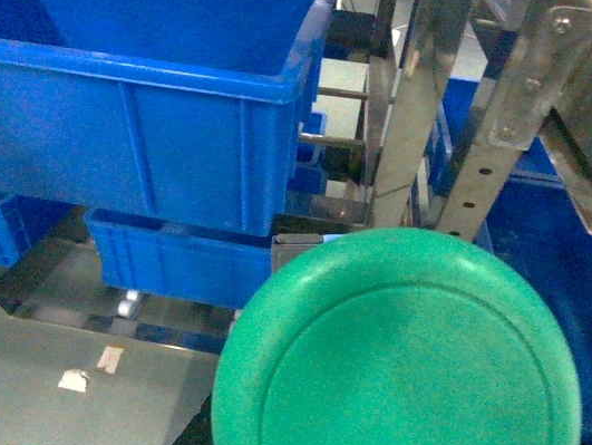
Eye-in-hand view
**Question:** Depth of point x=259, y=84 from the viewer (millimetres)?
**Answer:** roughly 334 mm

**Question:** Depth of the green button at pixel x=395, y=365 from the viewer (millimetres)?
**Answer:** roughly 73 mm

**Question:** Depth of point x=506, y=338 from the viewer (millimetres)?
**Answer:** roughly 67 mm

